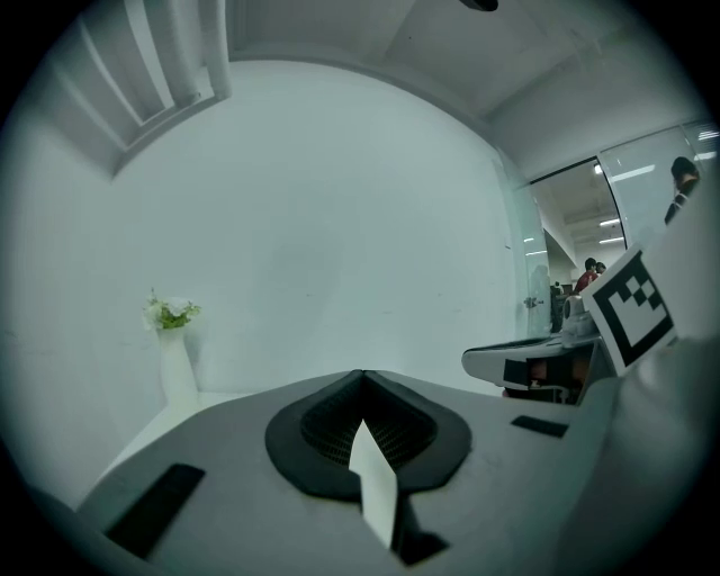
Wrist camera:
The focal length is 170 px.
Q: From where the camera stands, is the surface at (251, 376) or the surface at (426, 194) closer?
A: the surface at (251, 376)
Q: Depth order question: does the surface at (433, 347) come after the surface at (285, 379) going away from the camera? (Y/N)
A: Y
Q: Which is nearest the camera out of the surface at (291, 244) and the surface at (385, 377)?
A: the surface at (385, 377)
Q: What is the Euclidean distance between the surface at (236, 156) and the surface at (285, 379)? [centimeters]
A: 81.8 centimeters
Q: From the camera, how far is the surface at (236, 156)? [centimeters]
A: 45.5 centimeters
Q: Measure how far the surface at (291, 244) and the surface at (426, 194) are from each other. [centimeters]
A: 67.1 centimeters
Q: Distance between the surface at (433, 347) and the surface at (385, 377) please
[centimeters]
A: 71.2 centimeters
